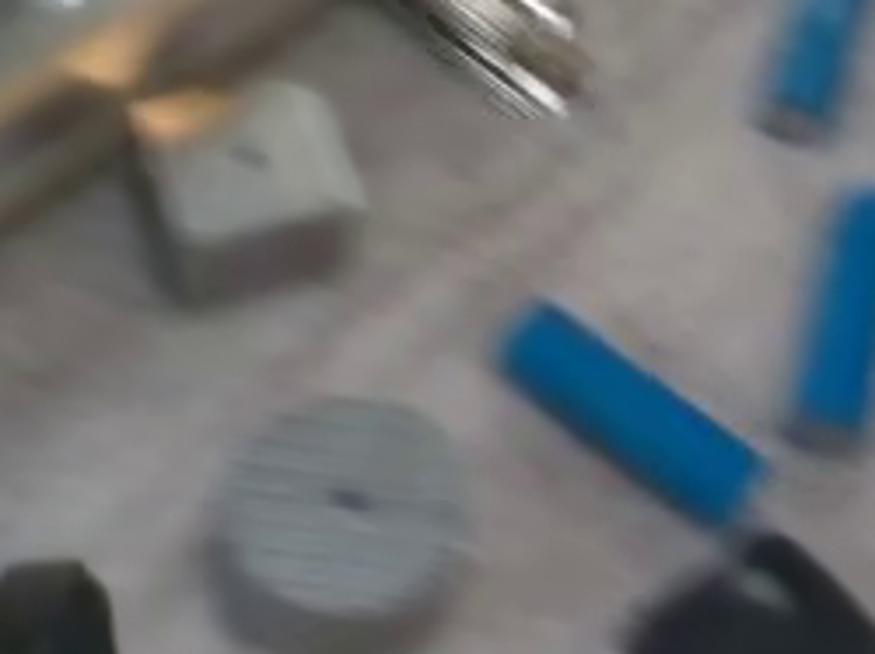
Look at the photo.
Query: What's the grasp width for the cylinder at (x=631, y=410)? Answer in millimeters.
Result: Close to 21 millimeters.
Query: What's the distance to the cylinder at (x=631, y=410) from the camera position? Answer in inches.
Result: About 17.8 inches.
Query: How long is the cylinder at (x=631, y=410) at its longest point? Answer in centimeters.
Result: I'd say 6.3 centimeters.
